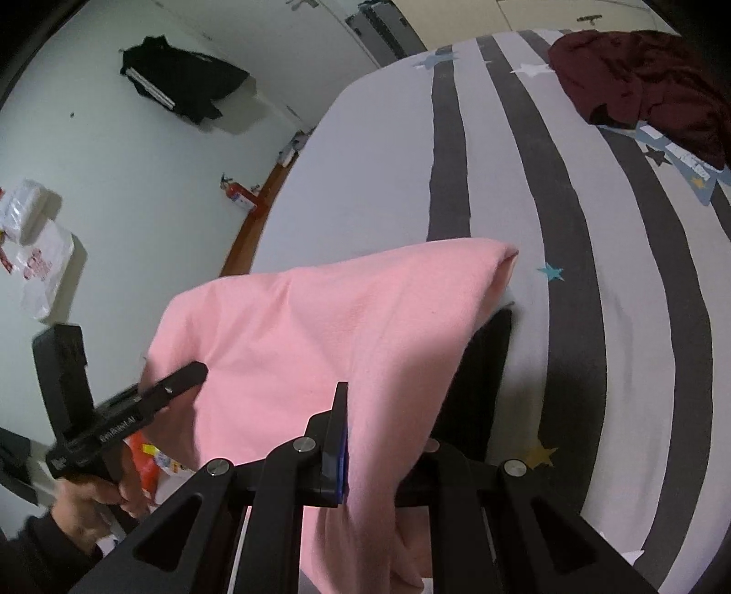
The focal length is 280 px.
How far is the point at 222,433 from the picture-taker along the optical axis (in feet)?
0.553

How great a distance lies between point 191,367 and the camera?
19.5 centimetres

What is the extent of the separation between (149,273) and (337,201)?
1.349m

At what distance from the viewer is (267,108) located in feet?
5.284

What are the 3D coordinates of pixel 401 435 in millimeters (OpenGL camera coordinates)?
(10, -33, -75)

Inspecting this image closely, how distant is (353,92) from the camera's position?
52.0 cm

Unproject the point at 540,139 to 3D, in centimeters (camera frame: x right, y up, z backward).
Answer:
(17.9, 18.2, -20.5)

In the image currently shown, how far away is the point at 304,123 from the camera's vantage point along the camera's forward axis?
5.968 ft

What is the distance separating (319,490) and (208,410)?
0.160 metres

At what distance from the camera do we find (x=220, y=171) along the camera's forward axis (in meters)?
1.432

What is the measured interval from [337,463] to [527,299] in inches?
6.51

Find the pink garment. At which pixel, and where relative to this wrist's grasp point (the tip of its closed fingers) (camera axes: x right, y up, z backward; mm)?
(329, 329), offset (-20, 30, -20)

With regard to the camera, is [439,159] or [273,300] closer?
[273,300]

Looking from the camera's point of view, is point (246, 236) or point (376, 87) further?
point (246, 236)

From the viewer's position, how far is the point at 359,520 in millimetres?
64

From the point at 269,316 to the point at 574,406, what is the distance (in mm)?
202

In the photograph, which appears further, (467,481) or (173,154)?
(173,154)

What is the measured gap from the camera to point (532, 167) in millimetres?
202
